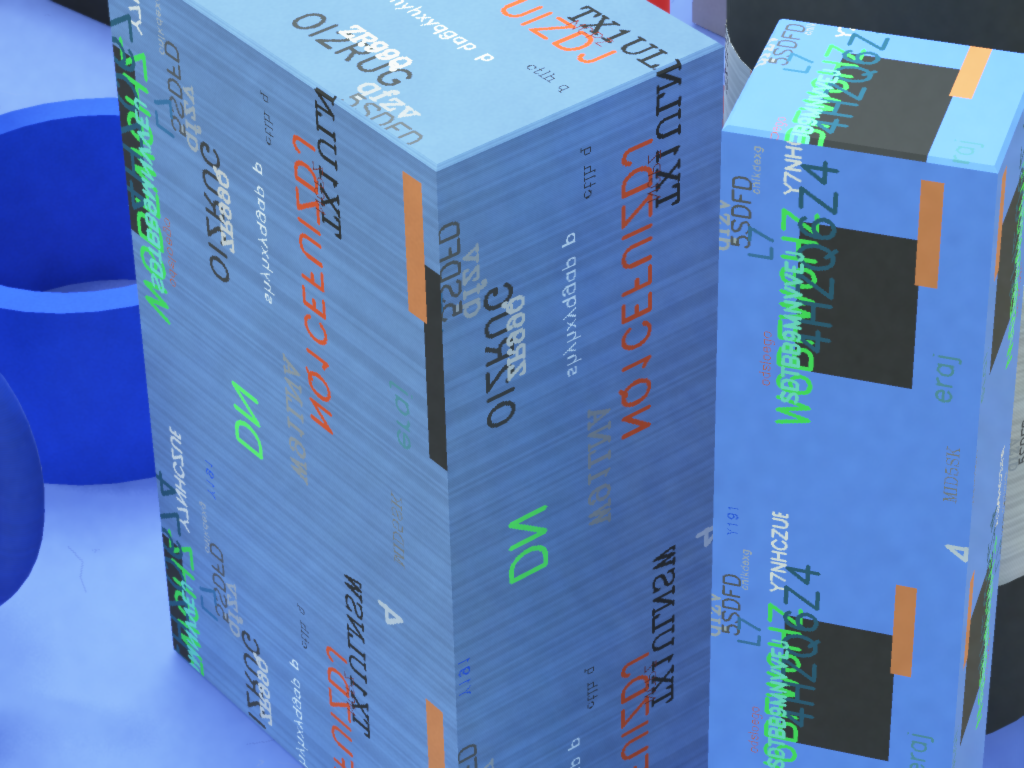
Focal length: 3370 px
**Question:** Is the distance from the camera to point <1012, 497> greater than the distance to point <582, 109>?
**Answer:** yes

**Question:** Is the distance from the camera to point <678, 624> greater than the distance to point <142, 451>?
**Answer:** no

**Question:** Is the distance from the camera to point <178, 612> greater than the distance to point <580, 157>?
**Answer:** yes

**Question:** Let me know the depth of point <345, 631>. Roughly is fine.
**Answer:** 65 cm

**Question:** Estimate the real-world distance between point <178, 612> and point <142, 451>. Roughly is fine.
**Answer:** 7 cm

